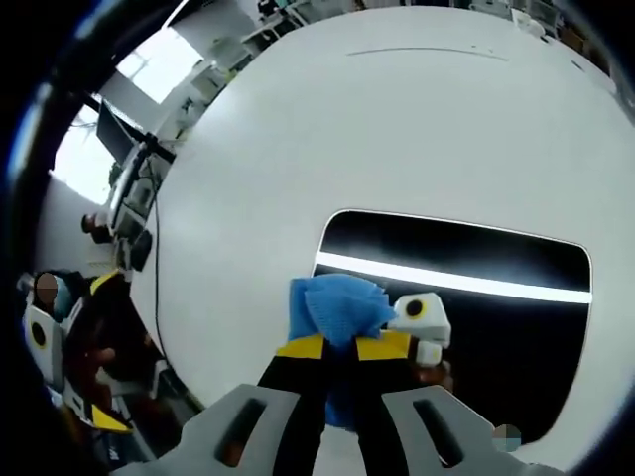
### Report the depth difference of the spot at x=193, y=247 with respect to the spot at x=454, y=268.
4.9 inches.

### Find the distance between the spot at x=230, y=110 and the camera.
14.2 inches.

### Check which of the spot at x=402, y=356 and the spot at x=167, y=287 is farther from the camera.
The spot at x=167, y=287.

### The spot at x=308, y=127 is how far from the camera?
8.7 inches.

